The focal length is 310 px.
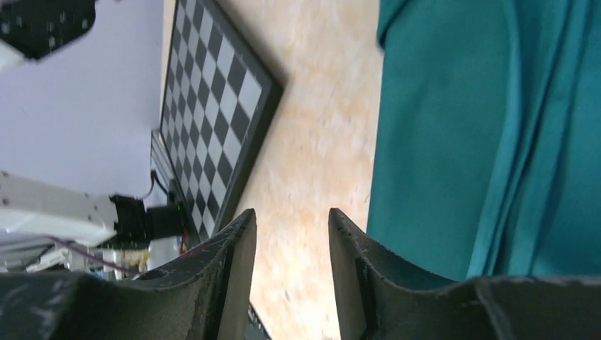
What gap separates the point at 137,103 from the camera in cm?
71.7

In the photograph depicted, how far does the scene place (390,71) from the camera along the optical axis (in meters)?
0.193

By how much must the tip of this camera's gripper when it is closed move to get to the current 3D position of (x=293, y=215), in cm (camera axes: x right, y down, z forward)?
(-0.3, 2.2, 14.9)

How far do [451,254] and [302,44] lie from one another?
20.0 centimetres

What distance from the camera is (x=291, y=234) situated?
304 mm

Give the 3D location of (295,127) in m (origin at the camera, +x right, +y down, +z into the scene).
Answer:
(-0.005, -0.041, 0.284)

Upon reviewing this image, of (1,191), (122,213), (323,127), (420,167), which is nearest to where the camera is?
(420,167)

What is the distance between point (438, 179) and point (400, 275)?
117mm

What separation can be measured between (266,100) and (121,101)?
570mm

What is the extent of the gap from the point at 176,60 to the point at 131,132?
34.3 cm

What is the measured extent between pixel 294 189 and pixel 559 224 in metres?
0.200

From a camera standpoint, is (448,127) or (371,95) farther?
(371,95)

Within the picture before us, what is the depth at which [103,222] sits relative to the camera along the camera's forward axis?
0.442m

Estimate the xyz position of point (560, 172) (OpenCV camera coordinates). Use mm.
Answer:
(111, 0, 129)

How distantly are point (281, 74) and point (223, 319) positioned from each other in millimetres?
254

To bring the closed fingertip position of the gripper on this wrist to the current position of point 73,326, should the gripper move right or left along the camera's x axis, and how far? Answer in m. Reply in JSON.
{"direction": "left", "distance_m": 0.019}

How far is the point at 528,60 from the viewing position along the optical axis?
0.135 m

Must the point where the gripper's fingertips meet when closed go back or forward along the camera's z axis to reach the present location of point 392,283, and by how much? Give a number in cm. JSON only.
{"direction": "back", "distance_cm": 8.5}

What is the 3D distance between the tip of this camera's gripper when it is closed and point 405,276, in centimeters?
8.2

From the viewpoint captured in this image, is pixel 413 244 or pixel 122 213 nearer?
pixel 413 244

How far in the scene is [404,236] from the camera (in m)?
0.196

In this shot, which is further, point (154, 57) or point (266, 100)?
point (154, 57)

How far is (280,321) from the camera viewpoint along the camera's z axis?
336 mm

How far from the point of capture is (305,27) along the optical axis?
0.260 meters

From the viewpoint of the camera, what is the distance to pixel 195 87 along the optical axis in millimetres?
425

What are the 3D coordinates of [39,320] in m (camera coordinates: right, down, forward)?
(-0.026, 0.015, 0.030)

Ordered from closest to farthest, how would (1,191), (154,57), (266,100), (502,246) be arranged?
(502,246), (266,100), (1,191), (154,57)
